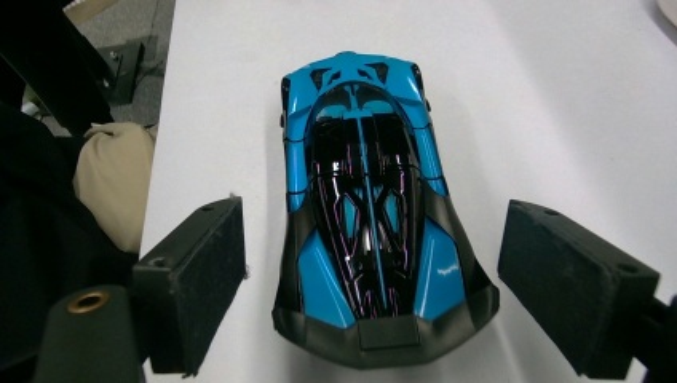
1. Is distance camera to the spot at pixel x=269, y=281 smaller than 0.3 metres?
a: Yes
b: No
a
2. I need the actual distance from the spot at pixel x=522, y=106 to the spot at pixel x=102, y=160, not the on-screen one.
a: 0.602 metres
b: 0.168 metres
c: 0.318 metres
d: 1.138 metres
c
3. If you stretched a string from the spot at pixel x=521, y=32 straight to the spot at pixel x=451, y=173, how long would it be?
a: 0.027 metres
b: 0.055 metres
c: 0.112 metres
c
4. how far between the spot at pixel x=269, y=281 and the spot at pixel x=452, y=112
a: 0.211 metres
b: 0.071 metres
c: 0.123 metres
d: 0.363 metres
c
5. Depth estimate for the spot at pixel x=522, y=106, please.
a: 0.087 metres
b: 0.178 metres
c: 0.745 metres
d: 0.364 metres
b
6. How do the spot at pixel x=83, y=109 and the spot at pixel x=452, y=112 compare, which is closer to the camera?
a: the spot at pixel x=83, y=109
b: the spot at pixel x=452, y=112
b
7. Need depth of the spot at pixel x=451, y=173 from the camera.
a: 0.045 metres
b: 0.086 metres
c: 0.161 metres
c
